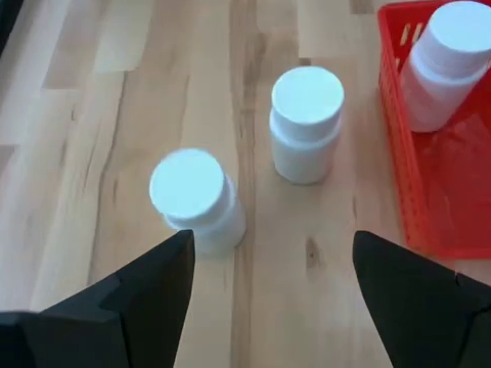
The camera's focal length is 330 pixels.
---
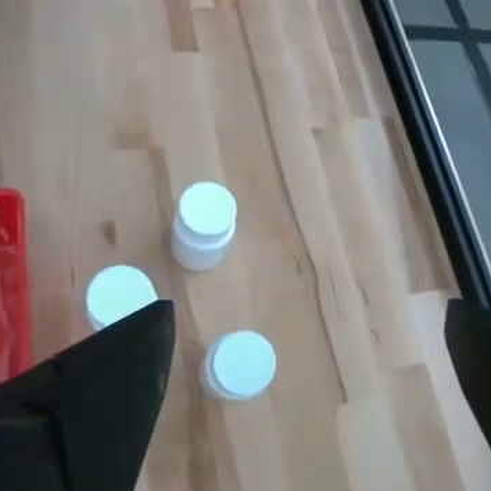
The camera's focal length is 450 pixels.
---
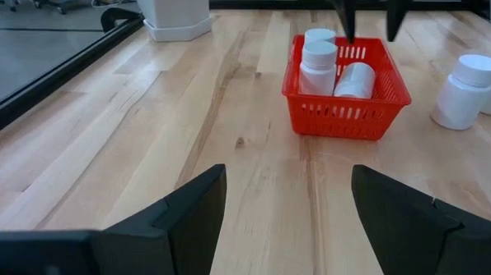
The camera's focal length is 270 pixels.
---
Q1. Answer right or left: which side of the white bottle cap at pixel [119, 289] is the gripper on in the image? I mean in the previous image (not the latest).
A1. right

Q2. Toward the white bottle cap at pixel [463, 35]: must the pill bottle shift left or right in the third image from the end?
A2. right

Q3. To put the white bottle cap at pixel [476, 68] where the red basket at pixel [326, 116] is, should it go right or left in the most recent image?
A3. left

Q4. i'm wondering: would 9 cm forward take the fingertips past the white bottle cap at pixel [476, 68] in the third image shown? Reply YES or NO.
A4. NO

